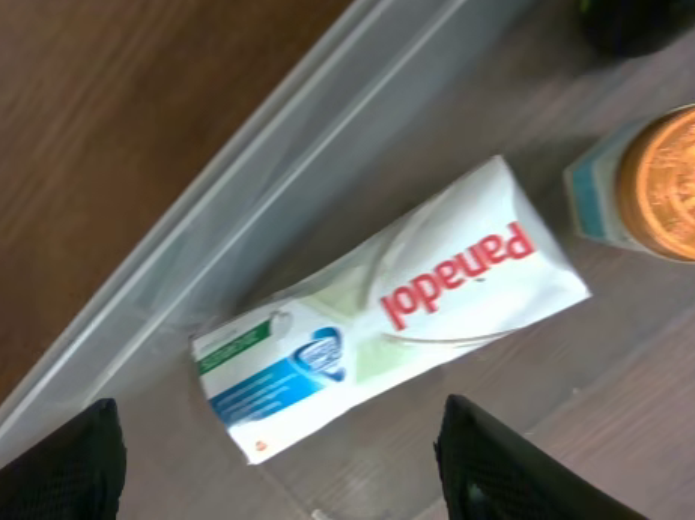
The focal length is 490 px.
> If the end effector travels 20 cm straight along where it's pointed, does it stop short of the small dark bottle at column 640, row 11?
no
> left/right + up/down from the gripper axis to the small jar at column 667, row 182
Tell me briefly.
It's 9.2 cm right and 3.6 cm up.
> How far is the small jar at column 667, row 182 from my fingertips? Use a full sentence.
From the fingertips, the distance to the small jar at column 667, row 182 comes to 10.6 cm.
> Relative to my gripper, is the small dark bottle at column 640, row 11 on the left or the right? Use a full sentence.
To grasp the small dark bottle at column 640, row 11, the jaws have to slide right.
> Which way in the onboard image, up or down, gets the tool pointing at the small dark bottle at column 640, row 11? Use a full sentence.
As shown by the wrist cam, the gripper reaches the small dark bottle at column 640, row 11 in aim by moving up.
